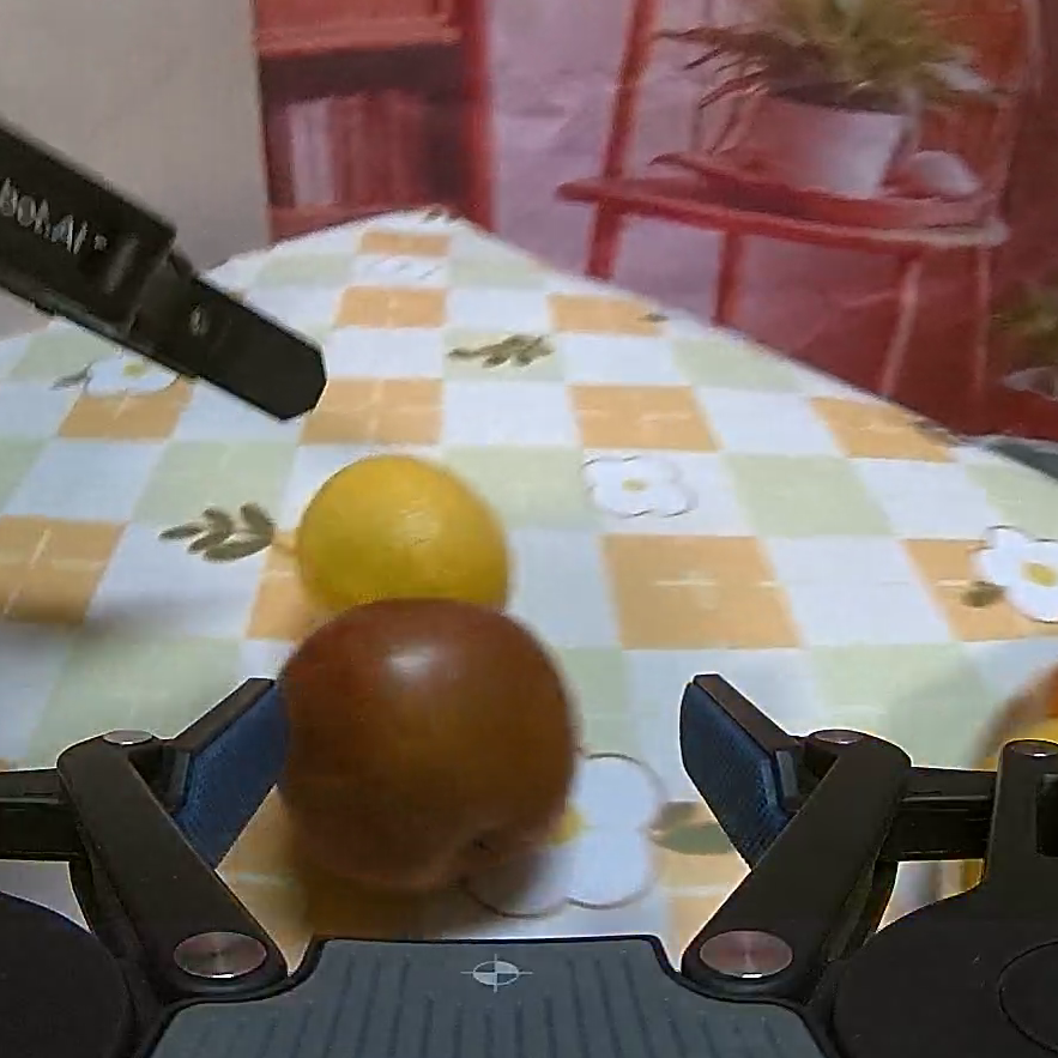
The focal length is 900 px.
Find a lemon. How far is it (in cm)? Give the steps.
Pixel: (401, 532)
Endpoints: (293, 536), (503, 530)
Apparent size = sqrt((503 - 293)^2 + (536 - 530)^2) = 210 px
Actual size: about 5.7 cm
Depth = focal length * actual size / apparent size = 900 * 5.7 / 210 = 24.4 cm
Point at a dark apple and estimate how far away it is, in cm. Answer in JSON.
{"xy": [429, 741], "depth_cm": 16.2}
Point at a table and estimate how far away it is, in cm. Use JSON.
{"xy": [767, 485], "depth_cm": 32.7}
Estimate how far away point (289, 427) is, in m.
0.36
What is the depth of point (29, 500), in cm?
31.4
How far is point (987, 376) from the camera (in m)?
0.87
